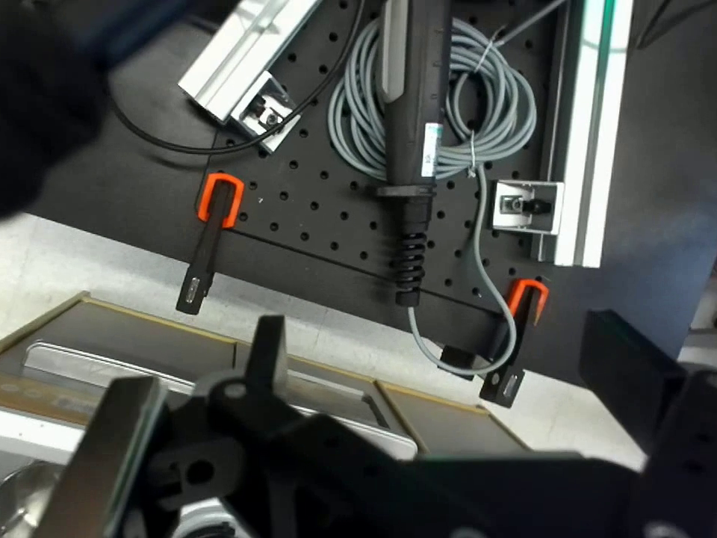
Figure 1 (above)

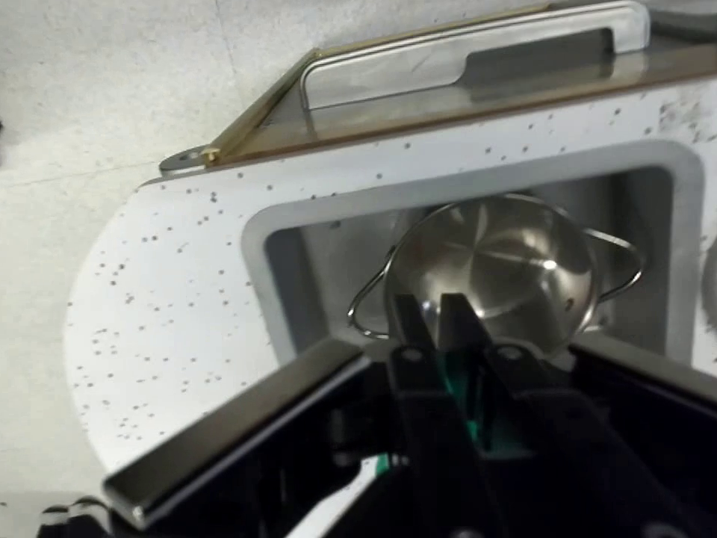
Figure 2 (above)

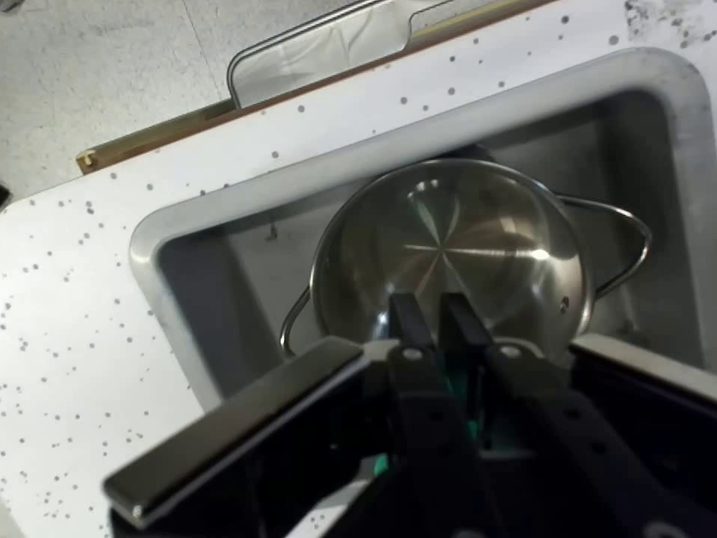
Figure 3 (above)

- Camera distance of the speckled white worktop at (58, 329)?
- 28.8 cm
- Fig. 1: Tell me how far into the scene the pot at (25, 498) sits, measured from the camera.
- 60.5 cm
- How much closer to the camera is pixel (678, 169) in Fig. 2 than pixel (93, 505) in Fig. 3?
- 5.1 cm
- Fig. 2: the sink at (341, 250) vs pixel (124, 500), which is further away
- The sink at (341, 250)
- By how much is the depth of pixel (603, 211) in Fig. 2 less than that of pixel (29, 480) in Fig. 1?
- 23.8 cm
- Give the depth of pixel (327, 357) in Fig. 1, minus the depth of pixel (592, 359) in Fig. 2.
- 111.1 cm
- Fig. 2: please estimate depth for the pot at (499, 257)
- 37.0 cm
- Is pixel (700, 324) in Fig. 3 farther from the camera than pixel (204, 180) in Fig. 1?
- No
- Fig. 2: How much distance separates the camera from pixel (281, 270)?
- 34.5 cm
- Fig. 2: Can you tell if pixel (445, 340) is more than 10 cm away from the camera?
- Yes
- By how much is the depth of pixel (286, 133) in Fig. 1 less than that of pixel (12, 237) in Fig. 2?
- 55.1 cm
